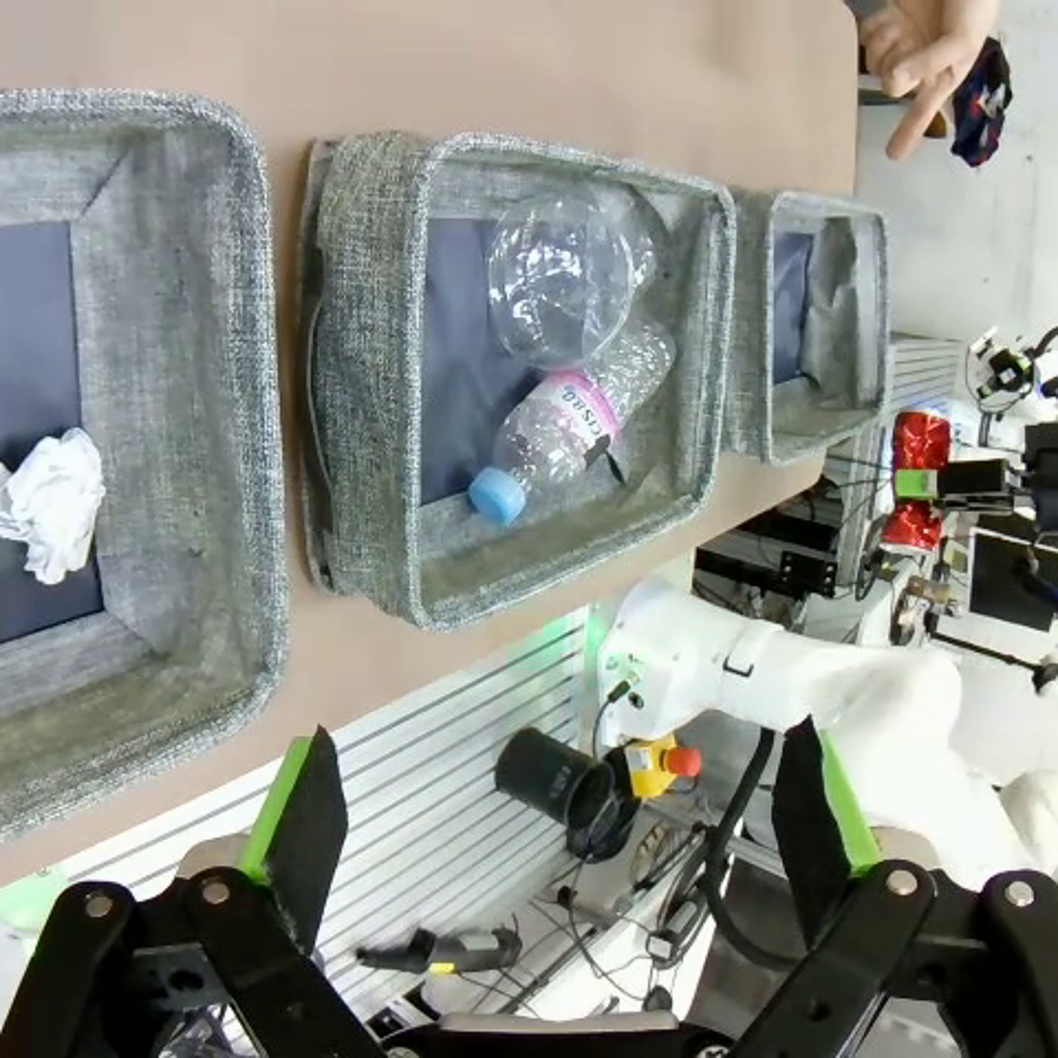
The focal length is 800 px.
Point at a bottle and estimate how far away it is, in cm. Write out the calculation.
Location: (567, 419)
Edge pixels: (537, 388), (604, 451)
Size in pixels = √((604 − 537)² + (451 − 388)²) = 92 px
Actual size ≈ 5.4 cm
Depth = focal length × actual size ÷ size in pixels = 800 × 5.4 ÷ 92 = 47.0 cm
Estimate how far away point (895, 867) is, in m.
0.094
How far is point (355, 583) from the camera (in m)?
0.374
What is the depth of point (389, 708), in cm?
68.1
